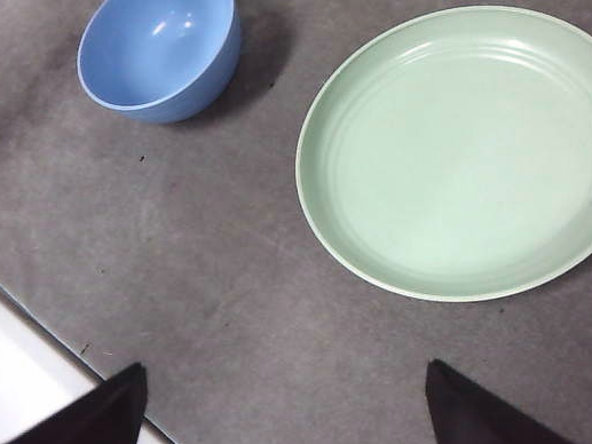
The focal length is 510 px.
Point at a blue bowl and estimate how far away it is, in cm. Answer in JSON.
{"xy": [158, 49], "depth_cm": 45.7}
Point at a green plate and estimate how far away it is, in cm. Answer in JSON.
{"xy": [468, 148], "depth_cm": 33.4}
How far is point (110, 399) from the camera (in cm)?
10.1
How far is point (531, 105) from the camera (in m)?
0.329
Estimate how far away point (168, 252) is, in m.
0.386
